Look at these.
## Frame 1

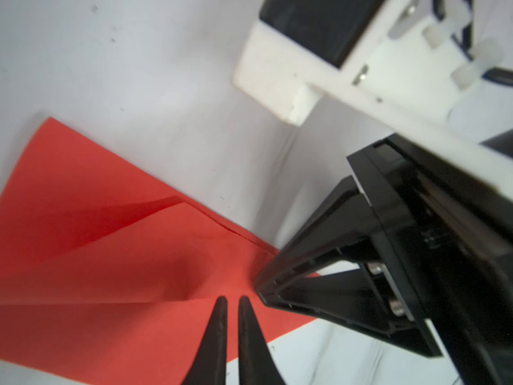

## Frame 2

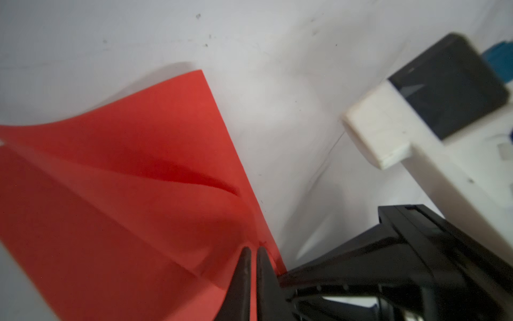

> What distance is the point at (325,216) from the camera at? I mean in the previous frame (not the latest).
110 millimeters
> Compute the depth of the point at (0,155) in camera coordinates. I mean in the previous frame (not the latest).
79 millimeters
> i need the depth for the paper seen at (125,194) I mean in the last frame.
86 millimeters
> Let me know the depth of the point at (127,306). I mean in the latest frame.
89 millimeters
